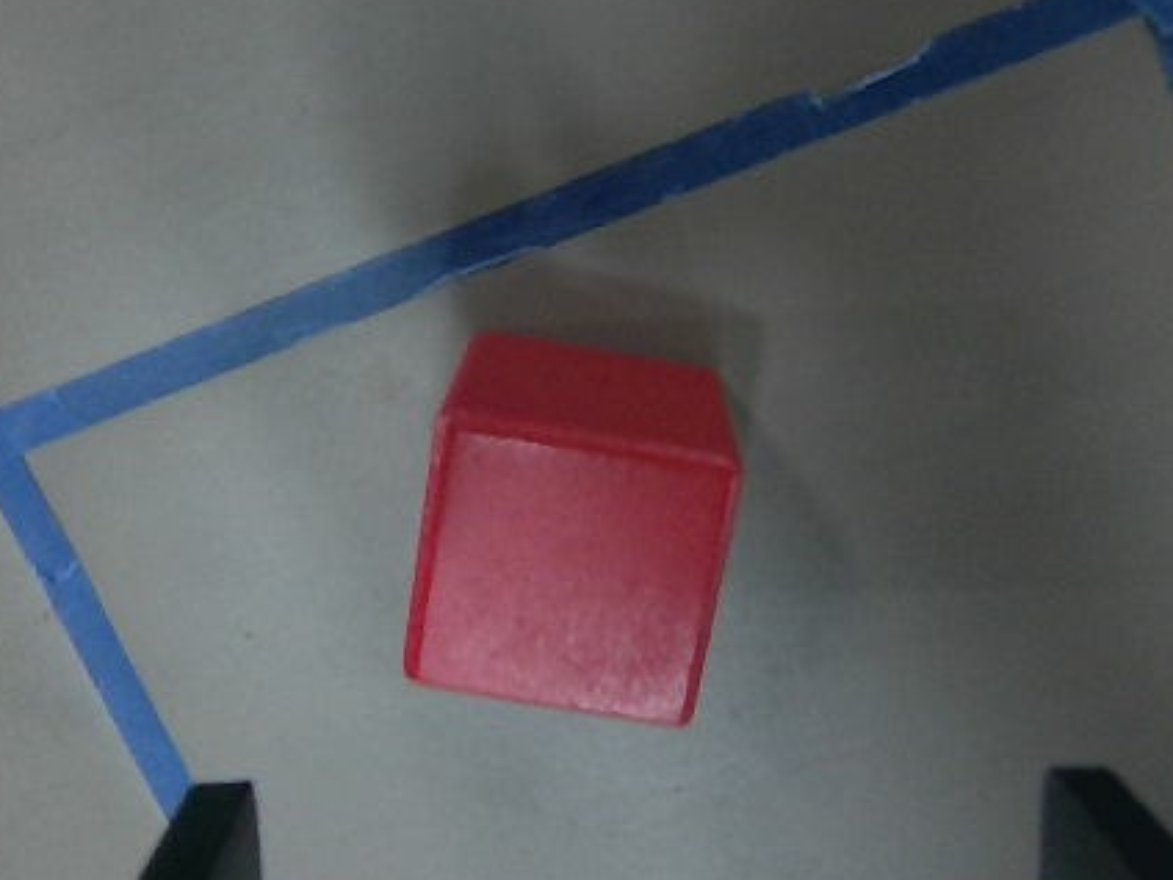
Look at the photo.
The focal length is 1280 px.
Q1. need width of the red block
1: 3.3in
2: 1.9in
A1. 2

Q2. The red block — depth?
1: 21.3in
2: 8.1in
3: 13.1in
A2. 2

